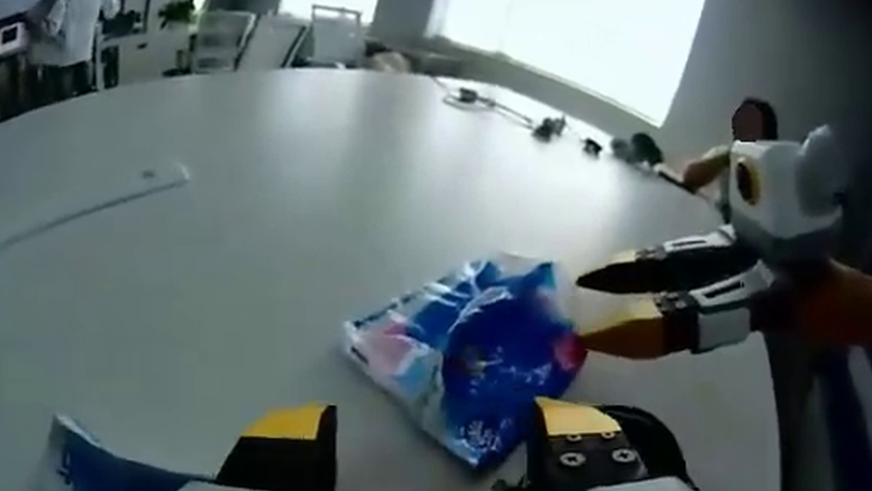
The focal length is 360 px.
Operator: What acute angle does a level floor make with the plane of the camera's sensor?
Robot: around 58°
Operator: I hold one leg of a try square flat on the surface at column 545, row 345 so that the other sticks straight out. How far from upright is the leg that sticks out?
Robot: around 18°
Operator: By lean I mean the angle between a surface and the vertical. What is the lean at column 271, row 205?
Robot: around 90°
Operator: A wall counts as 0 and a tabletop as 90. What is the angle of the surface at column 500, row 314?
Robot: around 49°
